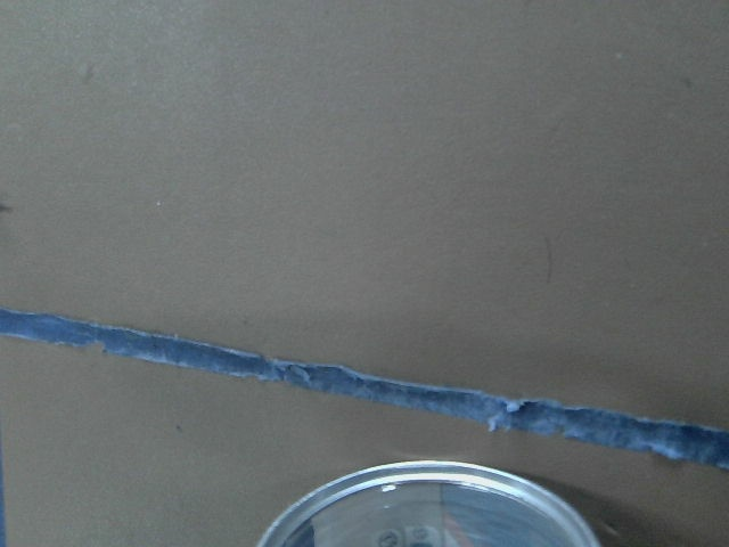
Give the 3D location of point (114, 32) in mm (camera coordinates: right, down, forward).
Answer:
(-71, -69, 150)

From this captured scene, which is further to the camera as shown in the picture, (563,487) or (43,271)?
(43,271)

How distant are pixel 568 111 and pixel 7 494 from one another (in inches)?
8.65

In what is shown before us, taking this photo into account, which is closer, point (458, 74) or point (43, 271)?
point (458, 74)

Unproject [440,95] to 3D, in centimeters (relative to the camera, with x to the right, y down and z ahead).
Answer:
(1.9, -4.6, 13.3)

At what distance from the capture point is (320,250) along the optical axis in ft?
0.481

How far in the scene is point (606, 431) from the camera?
0.138m

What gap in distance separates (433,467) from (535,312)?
2.06 inches

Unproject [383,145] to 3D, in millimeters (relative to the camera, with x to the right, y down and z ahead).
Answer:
(5, -34, 139)

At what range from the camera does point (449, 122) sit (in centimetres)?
13.4

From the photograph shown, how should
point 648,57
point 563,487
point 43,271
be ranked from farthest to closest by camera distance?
point 43,271 → point 563,487 → point 648,57

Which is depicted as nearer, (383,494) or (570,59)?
(570,59)

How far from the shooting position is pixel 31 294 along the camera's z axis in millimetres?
171

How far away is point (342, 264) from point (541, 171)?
0.057m

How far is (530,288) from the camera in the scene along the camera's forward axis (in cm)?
13.6

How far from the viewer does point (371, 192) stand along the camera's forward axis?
0.141m

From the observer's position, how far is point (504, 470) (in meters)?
0.145

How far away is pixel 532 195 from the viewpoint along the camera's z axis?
0.132 metres

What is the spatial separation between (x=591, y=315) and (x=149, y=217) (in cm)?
12.6

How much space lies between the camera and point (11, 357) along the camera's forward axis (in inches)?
6.95

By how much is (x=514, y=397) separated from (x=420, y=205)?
0.186 feet

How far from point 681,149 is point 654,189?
0.035 feet

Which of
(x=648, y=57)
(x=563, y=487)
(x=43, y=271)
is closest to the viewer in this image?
(x=648, y=57)
